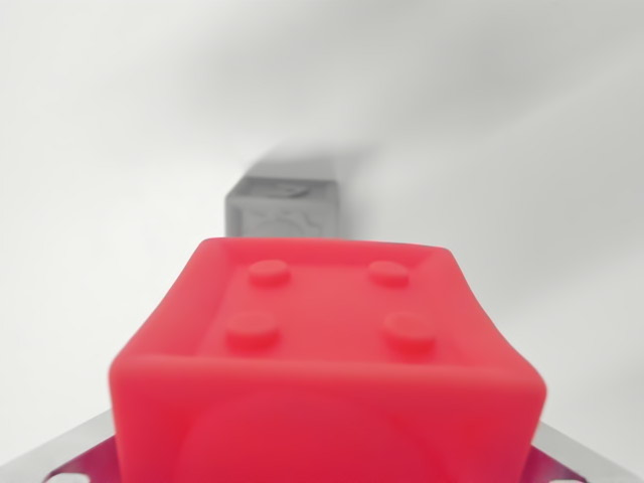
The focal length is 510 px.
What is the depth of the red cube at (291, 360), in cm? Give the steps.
Actual span ~ 5.5 cm
Opposite edges: (115, 360), (524, 360)
Span in the image = 524 - 115 = 409 px
Depth = focal length * actual span / span in the image = 510 * 5.5 / 409 = 6.9 cm
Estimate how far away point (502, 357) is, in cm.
7.2
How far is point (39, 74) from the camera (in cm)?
27.4
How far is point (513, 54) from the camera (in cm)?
27.0
